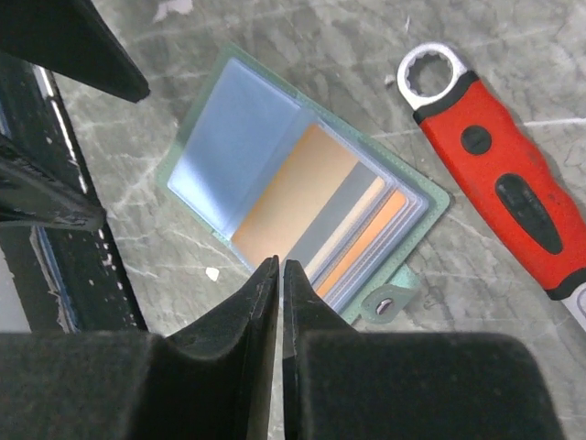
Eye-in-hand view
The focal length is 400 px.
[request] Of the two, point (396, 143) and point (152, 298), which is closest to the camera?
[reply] Point (396, 143).
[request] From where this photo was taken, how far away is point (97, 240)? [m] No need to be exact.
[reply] 0.30 m.
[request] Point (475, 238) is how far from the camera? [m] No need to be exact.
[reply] 0.20 m.
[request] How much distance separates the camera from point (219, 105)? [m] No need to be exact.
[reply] 0.24 m.
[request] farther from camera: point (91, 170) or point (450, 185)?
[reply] Point (91, 170).
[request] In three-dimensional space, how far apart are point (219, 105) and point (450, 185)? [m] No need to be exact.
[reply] 0.14 m.
